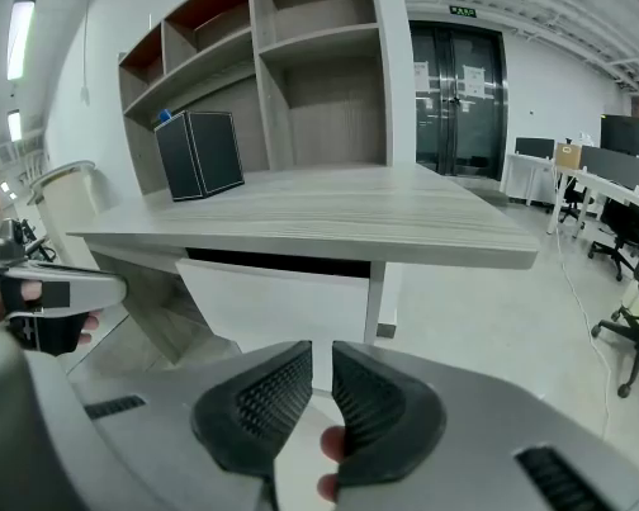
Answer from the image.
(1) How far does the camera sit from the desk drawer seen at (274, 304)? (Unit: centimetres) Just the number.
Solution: 16.6
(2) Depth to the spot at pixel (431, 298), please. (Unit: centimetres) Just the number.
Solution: 94.5
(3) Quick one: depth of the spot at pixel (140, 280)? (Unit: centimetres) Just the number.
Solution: 56.2
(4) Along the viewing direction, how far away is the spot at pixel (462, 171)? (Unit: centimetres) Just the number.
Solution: 247.5
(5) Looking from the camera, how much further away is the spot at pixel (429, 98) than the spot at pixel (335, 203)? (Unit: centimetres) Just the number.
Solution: 195.2
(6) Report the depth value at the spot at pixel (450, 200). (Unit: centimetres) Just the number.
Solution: 13.0
